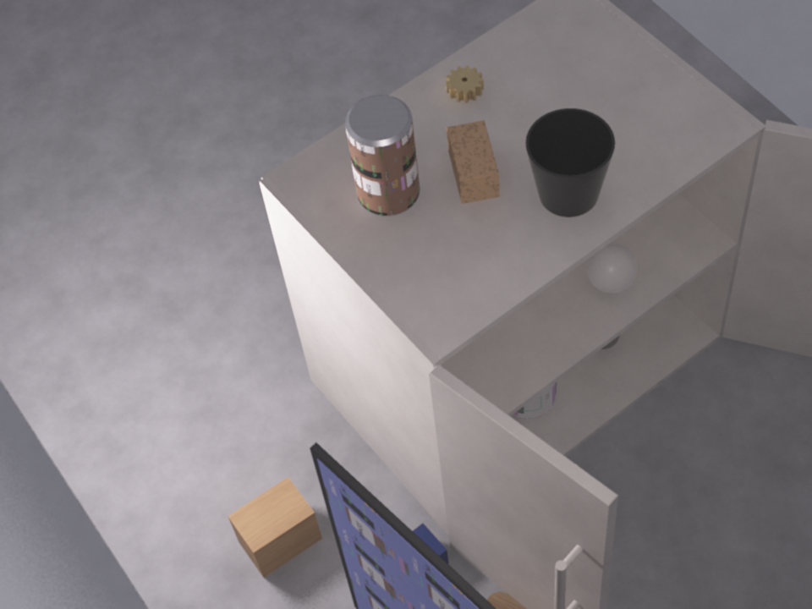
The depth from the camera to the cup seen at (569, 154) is 1.52 meters.
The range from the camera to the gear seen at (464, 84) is 1.60 meters.
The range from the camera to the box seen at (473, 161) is 1.50 meters.
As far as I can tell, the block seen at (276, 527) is 1.72 meters from the camera.
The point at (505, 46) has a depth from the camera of 1.64 meters.
